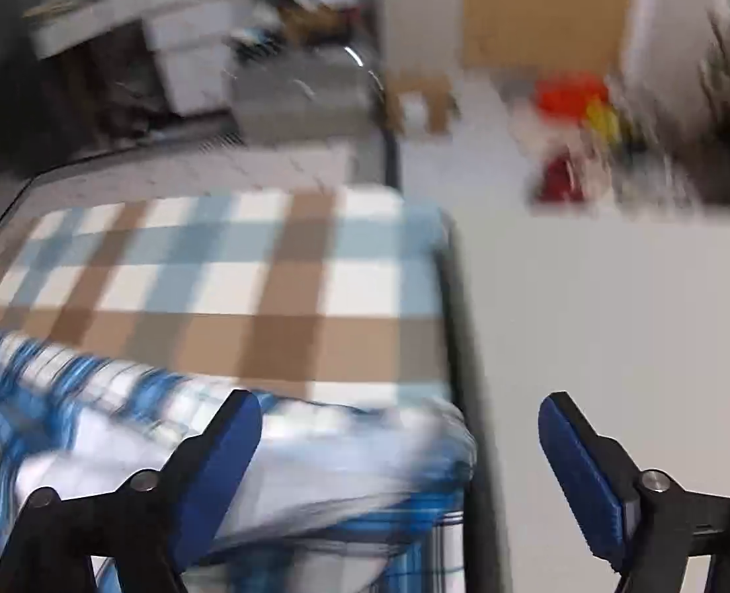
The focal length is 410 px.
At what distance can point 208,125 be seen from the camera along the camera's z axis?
5.136 feet

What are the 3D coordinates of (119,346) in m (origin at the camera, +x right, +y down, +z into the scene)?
(-0.240, 0.050, 0.341)

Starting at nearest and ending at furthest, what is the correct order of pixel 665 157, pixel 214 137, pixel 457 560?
1. pixel 457 560
2. pixel 665 157
3. pixel 214 137

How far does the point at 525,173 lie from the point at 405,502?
1211mm

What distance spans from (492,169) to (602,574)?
1243 mm

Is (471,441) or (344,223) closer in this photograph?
(471,441)

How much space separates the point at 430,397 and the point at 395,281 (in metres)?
0.12

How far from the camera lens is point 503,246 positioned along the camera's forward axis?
0.29 metres

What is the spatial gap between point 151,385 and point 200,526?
0.780 ft

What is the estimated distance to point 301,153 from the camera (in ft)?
4.39

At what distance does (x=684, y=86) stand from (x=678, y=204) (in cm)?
78.7

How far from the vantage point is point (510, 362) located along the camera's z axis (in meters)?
0.23

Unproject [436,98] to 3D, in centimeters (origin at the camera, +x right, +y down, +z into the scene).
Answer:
(23.4, -67.1, 124.1)

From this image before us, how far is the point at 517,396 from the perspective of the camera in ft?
0.71

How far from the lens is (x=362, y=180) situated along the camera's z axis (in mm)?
1218

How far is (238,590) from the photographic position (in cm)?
19.6

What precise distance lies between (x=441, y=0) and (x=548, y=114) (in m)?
0.65

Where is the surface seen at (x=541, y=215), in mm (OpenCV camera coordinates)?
(146, -67, 311)

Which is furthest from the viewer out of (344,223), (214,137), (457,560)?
(214,137)

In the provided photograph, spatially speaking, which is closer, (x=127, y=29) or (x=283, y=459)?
(x=283, y=459)

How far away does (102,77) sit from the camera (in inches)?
55.97

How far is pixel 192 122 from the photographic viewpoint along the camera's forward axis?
1576 millimetres
